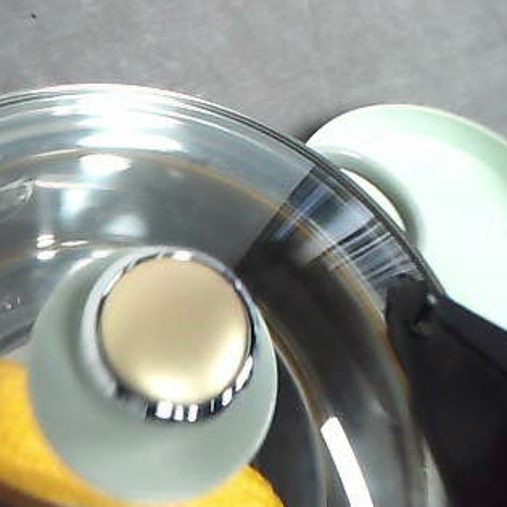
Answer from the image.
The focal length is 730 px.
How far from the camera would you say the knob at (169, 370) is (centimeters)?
The depth of the knob at (169, 370) is 17.7 cm.
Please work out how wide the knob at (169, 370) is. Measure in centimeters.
Width-wise, the knob at (169, 370) comes in at 3.8 cm.
